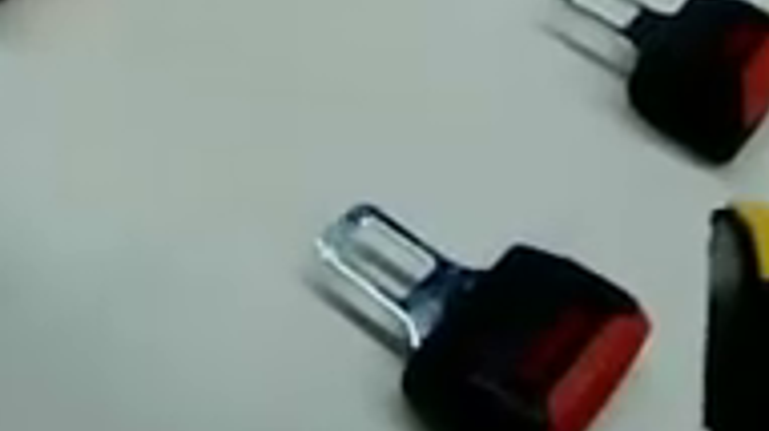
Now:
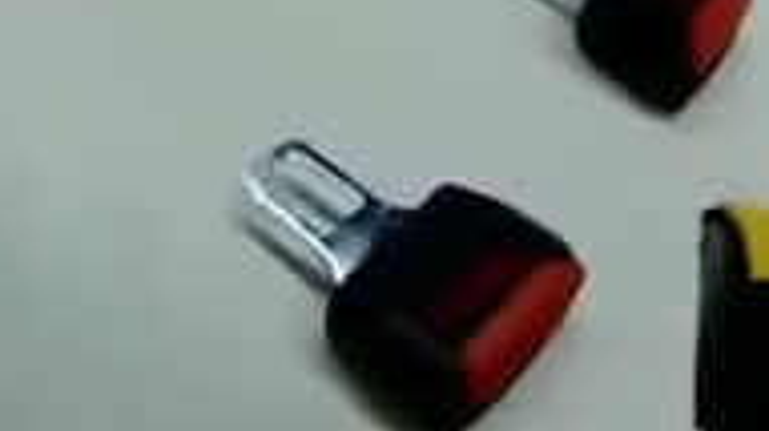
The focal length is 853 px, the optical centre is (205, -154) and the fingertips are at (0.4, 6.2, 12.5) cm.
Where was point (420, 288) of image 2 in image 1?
[497, 346]
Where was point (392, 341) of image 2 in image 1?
[472, 397]
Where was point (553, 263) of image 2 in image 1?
[622, 318]
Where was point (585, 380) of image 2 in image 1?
[647, 425]
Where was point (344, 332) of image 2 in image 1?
[421, 390]
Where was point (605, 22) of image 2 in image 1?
[657, 79]
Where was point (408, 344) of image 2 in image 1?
[488, 399]
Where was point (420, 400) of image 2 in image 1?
out of view
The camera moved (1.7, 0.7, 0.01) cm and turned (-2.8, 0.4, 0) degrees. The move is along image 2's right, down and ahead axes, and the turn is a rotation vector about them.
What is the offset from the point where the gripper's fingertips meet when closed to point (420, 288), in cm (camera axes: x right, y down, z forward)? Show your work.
In image 1: (497, 346)
Lens distortion: too large to triangulate
Depth by eye ≈ 16.0 cm
Right of the camera ≈ 4.6 cm
Down from the camera ≈ 9.4 cm
Offset = (right, down, depth) - fingertips = (4.6, 9.4, 16.0) - (0.4, 6.2, 12.5) = (4.2, 3.2, 3.5) cm
Would closing now pinch that exact spot? no
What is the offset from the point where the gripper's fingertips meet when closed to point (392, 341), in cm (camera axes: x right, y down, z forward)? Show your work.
In image 1: (472, 397)
Lens distortion: too large to triangulate
Depth by eye ≈ 15.5 cm
Right of the camera ≈ 3.9 cm
Down from the camera ≈ 10.4 cm
Offset = (right, down, depth) - fingertips = (3.9, 10.4, 15.5) - (0.4, 6.2, 12.5) = (3.5, 4.2, 3.0) cm
Would closing now pinch that exact spot? no
